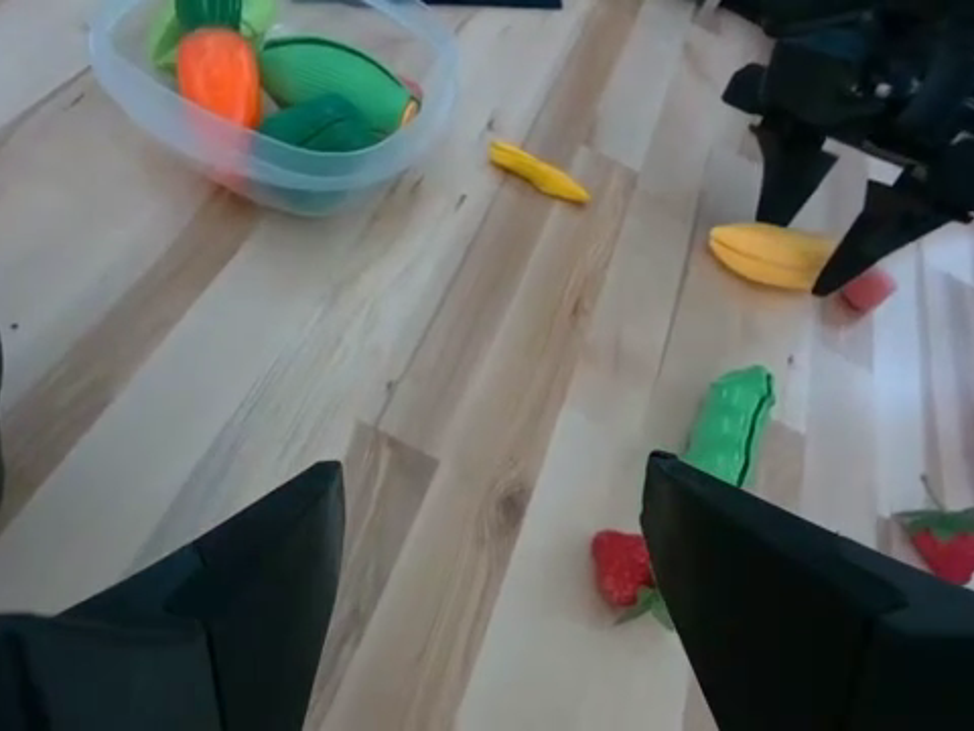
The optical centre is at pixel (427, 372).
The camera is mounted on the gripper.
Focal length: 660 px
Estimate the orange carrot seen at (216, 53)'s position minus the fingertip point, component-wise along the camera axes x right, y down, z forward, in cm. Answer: (-11.2, -17.2, 20.3)
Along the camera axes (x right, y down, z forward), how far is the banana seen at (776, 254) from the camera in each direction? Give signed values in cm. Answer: (20.9, -7.1, 39.3)
